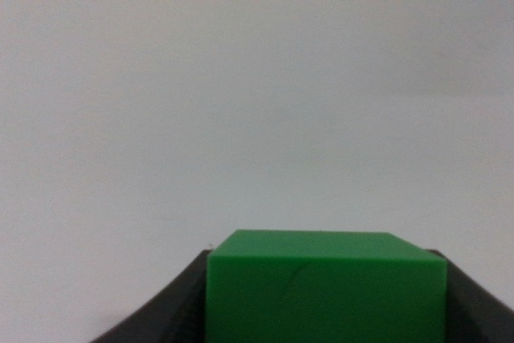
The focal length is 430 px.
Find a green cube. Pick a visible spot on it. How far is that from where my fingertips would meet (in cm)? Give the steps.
Where the fingertips would meet: pixel (316, 285), depth ≈ 11.9 cm
Green cube: pixel (307, 286), depth ≈ 9.7 cm
Forward = object depth − fingertip depth = 9.7 − 11.9 = -2.2 cm
Right of the fingertips ≈ -0.3 cm
Down from the fingertips ≈ -0.5 cm
Distance = √(forward² + right² + down²) = √((-2.2)² + (-0.3)² + (-0.5)²) = 2.3 cm
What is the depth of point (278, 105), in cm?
30.1
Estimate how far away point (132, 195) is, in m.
0.285
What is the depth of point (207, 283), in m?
0.097
